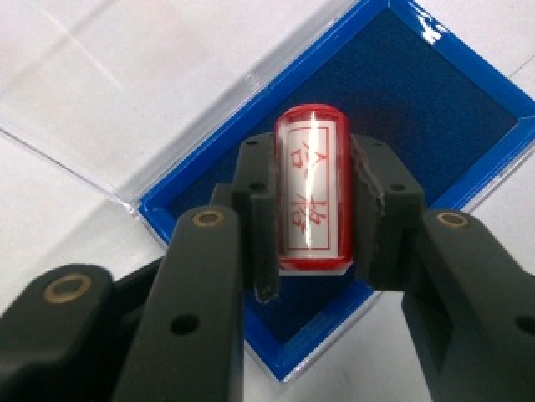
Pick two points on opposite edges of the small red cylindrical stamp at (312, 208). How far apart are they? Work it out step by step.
True span ≈ 4.9 cm
Edge pixels: (311, 104), (314, 273)
Apparent span = sqrt((314 - 311)^2 + (273 - 104)^2) = 169 px
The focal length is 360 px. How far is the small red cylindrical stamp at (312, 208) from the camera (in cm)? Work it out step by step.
Distance = focal length * true span / apparent span = 360 * 4.9 / 169 = 10.4 cm
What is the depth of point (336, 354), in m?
0.136
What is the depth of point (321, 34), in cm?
14.0
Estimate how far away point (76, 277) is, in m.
0.064
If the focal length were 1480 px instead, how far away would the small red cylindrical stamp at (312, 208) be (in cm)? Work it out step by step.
Distance = focal length * true span / apparent span = 1480 * 4.9 / 169 = 42.9 cm
